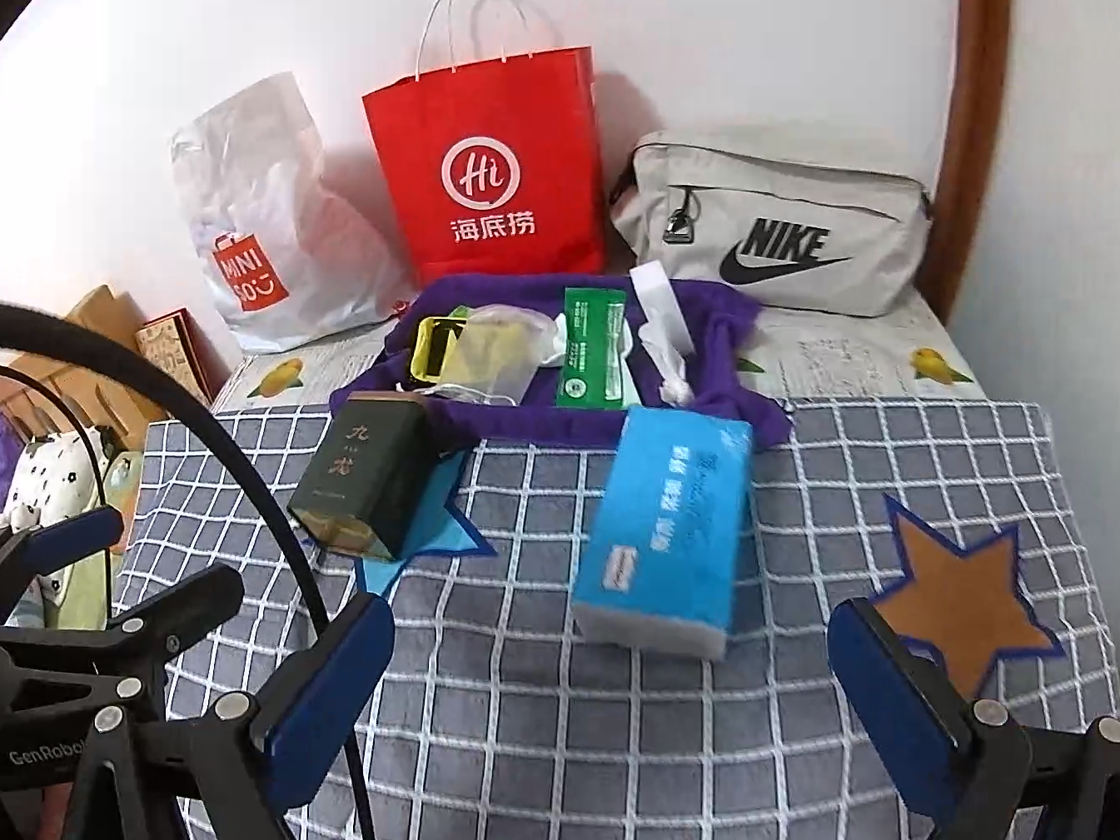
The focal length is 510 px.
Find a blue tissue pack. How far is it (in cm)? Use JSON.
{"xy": [664, 531], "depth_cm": 29.2}
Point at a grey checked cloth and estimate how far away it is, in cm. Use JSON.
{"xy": [601, 759], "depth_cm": 26.1}
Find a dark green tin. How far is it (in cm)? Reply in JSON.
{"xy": [364, 477], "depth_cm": 33.2}
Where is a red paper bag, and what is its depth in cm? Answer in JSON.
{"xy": [488, 177], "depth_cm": 47.2}
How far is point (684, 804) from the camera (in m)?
0.236
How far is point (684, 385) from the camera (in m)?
0.413
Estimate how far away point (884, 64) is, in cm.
44.5
